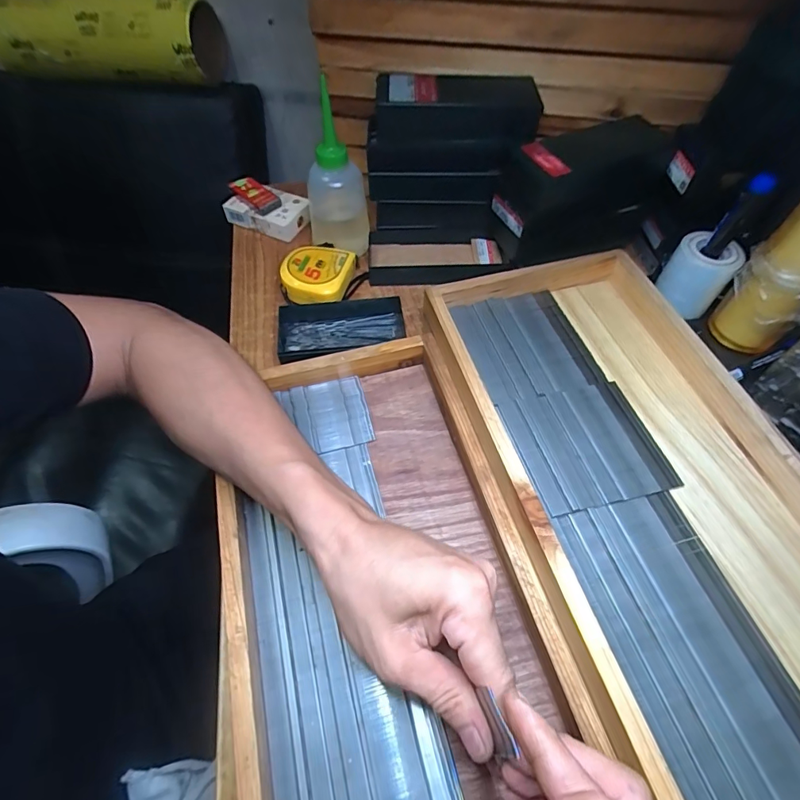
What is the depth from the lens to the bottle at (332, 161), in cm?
46.2
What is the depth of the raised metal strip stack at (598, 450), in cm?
34.3
